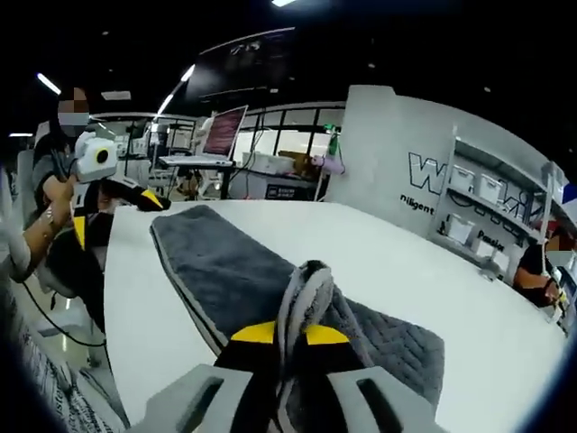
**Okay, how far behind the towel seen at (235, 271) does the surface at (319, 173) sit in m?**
2.45m.

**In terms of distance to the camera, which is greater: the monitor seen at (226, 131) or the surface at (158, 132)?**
The surface at (158, 132).

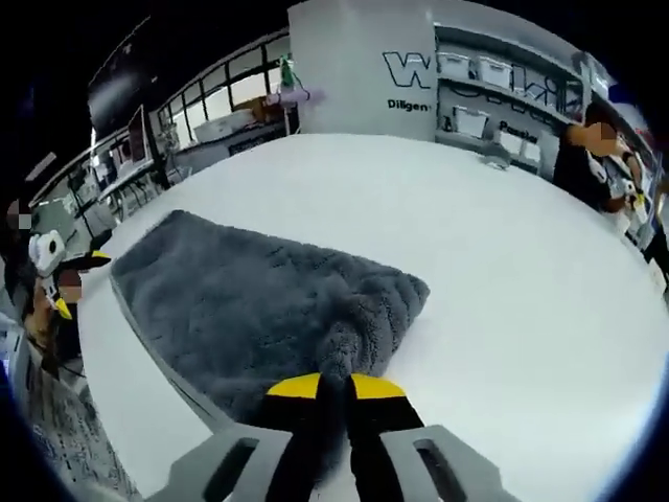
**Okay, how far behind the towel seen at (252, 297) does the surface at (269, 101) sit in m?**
1.50m.

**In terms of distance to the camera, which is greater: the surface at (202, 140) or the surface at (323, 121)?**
The surface at (323, 121).

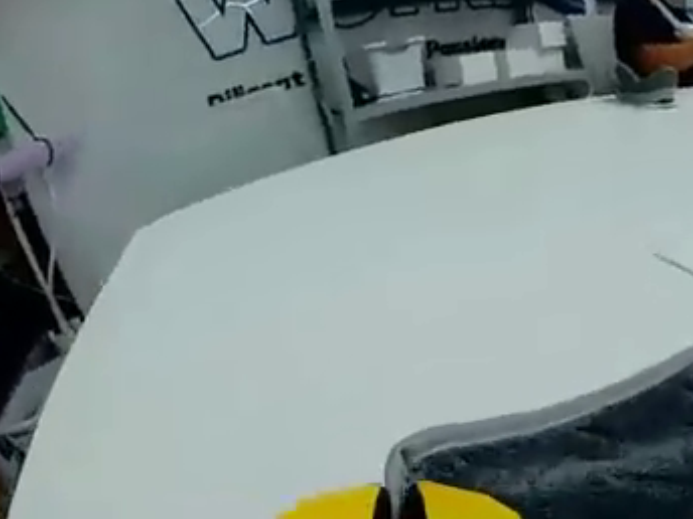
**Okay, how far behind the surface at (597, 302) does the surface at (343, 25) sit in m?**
1.95m.

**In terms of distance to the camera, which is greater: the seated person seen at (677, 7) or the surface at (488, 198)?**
The seated person seen at (677, 7).

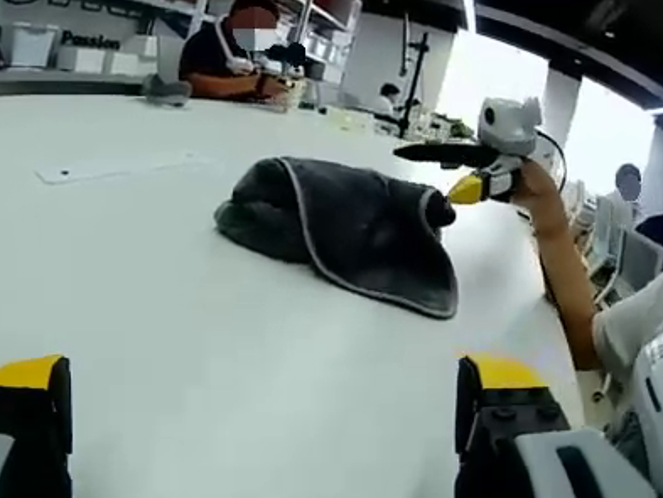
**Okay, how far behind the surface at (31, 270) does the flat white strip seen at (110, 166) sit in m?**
0.20m.

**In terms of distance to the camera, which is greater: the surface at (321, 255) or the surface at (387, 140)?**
The surface at (387, 140).

